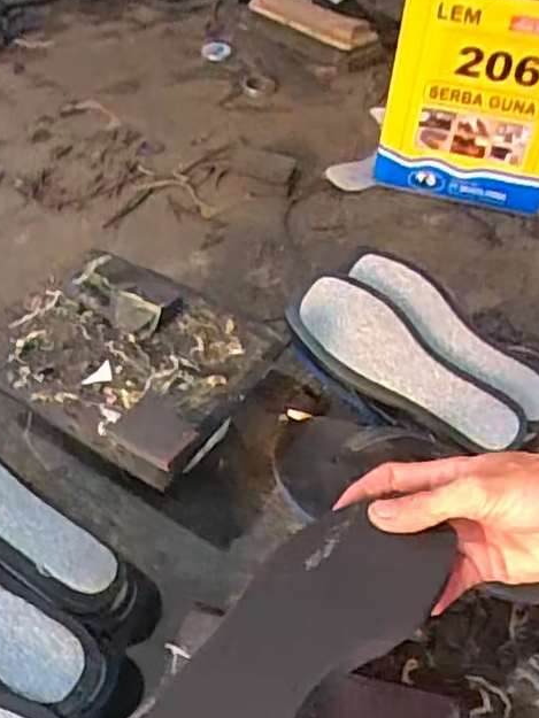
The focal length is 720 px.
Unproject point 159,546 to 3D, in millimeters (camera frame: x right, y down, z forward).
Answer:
(-93, 157, 589)

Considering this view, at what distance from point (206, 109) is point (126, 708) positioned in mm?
887

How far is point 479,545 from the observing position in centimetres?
45.0

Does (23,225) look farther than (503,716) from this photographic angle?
Yes

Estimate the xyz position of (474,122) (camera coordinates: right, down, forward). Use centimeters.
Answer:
(25.4, -29.3, 92.1)

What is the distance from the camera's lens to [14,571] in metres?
0.472

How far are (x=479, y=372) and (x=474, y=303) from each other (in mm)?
180

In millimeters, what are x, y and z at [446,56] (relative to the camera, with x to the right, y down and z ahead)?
(215, -366, 906)

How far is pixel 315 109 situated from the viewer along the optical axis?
4.182ft

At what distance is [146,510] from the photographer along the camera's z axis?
0.612 meters

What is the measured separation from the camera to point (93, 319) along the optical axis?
24.22 inches

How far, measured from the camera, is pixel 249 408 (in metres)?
0.714

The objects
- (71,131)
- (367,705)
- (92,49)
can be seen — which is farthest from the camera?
(92,49)

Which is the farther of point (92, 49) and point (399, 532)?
point (92, 49)

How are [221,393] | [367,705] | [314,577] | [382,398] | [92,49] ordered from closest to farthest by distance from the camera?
[314,577], [367,705], [221,393], [382,398], [92,49]

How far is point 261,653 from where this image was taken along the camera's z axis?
1.143 feet

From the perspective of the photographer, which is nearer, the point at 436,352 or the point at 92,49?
the point at 436,352

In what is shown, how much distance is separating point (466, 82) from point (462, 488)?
0.633 meters

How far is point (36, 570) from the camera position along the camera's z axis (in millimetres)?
482

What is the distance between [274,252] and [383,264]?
22.3 cm

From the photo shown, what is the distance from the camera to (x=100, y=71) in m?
1.130

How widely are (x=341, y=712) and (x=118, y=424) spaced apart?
0.832ft

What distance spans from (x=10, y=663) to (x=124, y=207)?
58.3 cm
